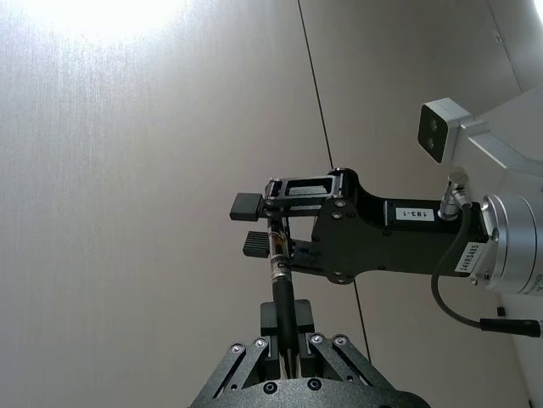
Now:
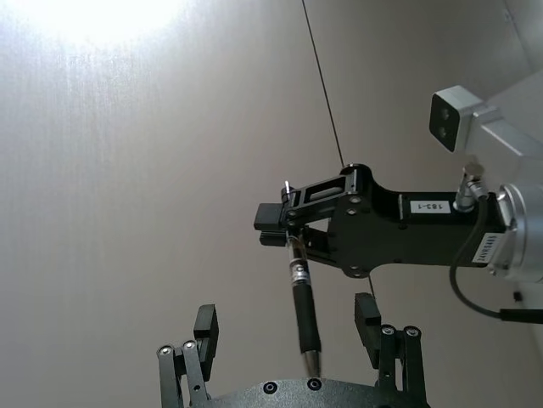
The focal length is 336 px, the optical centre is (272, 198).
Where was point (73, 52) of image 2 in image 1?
[66, 47]
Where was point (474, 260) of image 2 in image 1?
[457, 269]
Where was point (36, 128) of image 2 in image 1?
[23, 121]
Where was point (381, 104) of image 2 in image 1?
[373, 114]
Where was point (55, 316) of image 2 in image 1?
[33, 313]
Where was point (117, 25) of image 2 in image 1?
[113, 23]
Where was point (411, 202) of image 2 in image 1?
[397, 209]
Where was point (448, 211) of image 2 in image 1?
[432, 219]
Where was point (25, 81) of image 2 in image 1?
[15, 72]
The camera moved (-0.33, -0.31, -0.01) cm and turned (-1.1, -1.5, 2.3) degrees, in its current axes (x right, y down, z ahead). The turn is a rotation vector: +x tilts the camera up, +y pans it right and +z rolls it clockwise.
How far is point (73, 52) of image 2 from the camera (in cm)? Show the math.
Match in image 1: (66, 47)
Lens distortion: small
With the camera's turn undone = (66, 47) rotated by (1.1, 1.5, -2.3) degrees = (70, 50)
Parallax in x = 70 - 73 = -3 px, too small to triangulate
Estimated depth ≈ 41.2 cm
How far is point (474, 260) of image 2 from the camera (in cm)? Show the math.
Match in image 1: (457, 269)
Lens distortion: small
With the camera's turn undone = (457, 269) rotated by (1.1, 1.5, -2.3) degrees = (471, 256)
Parallax in y = 256 - 260 = -4 px, too small to triangulate
Estimated depth ≈ 22.2 cm
